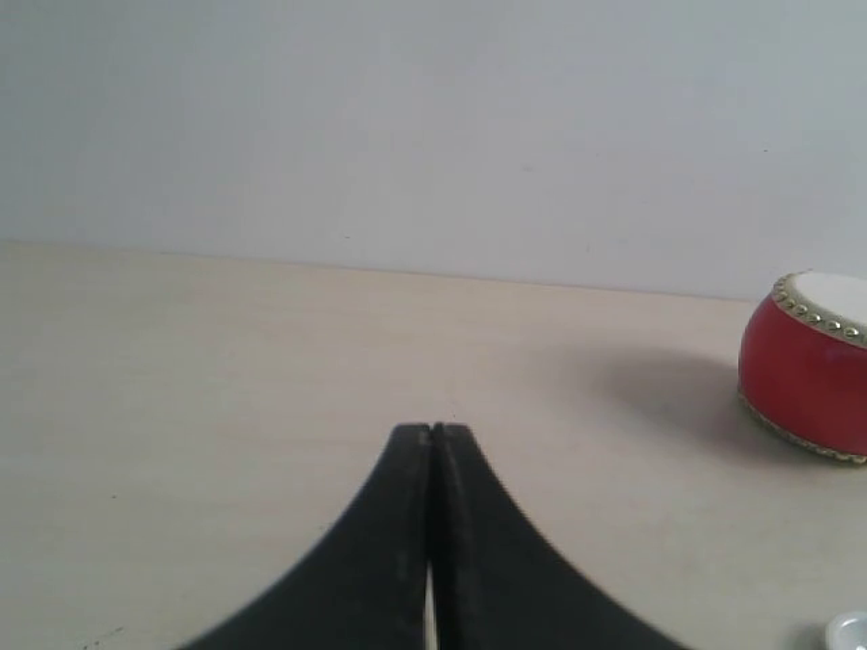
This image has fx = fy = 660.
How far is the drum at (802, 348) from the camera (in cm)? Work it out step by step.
Actual size ≈ 13.1 cm
Endpoints: (802, 272), (802, 444)
Apparent size = 444 - 272 = 172 px
Depth = focal length · actual size / apparent size = 660 · 13.1 / 172 = 50.3 cm
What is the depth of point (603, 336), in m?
0.623
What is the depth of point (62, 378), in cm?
48.1
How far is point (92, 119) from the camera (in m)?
0.635
